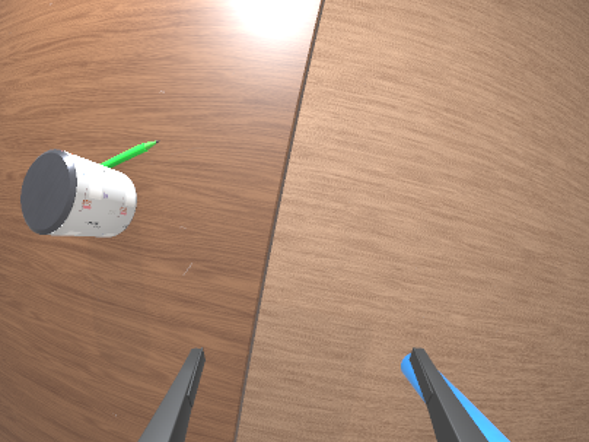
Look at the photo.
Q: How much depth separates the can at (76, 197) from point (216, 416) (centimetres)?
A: Point (216, 416) is farther by 8.1 centimeters.
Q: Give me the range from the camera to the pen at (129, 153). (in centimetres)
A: It's roughly 31.1 centimeters from the lens.
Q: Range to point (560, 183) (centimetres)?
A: 97.1 centimeters or so.
